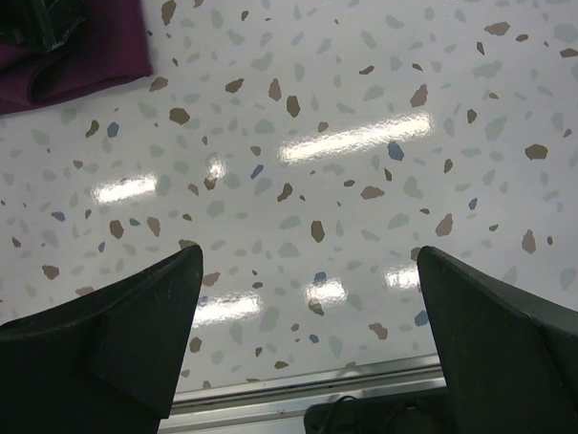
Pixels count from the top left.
Prompt: Work out how far the gripper fingertips are from the cloth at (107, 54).
Response: 31.2 centimetres

